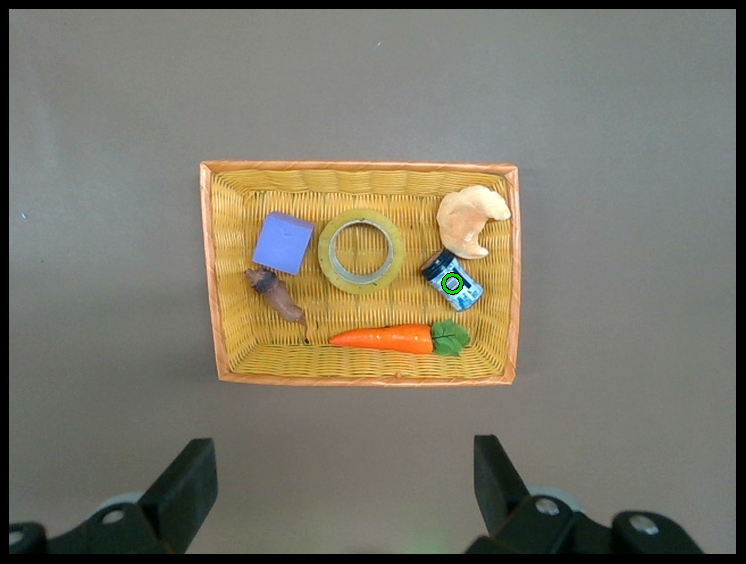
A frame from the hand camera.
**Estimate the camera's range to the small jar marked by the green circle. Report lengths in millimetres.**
580

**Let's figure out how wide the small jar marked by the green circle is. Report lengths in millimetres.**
44

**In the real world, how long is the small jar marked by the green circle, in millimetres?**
81

